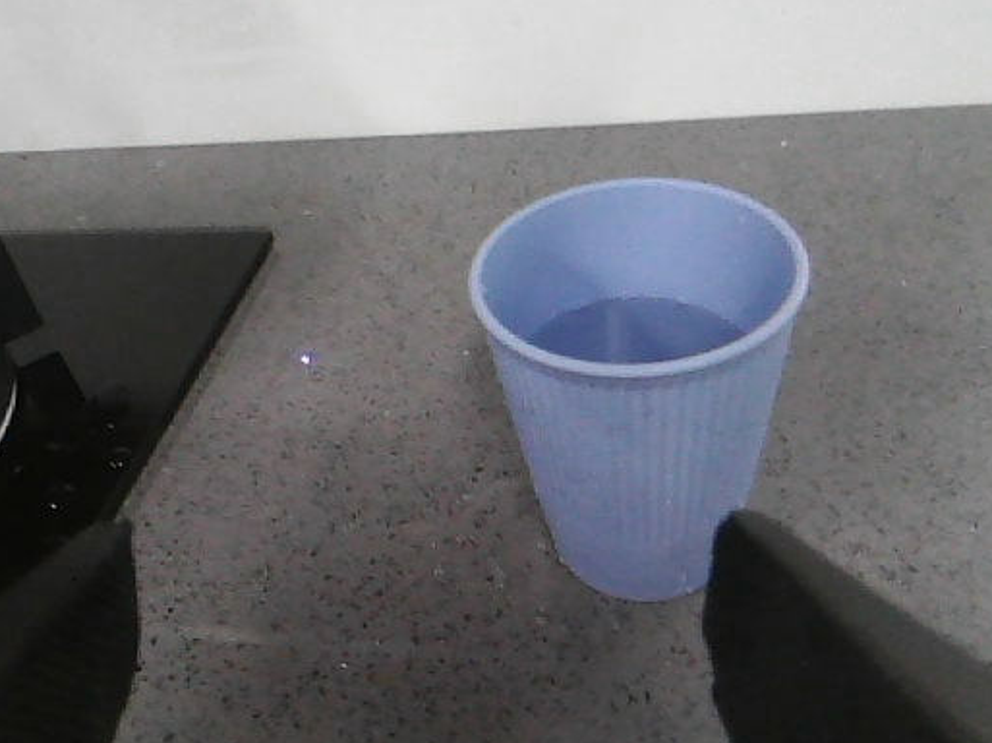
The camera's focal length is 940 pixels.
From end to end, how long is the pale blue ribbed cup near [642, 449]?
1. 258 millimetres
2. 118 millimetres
2. 118 millimetres
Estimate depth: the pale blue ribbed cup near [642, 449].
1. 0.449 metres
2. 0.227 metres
2. 0.227 metres
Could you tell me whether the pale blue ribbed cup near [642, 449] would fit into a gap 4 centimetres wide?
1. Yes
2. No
2. No
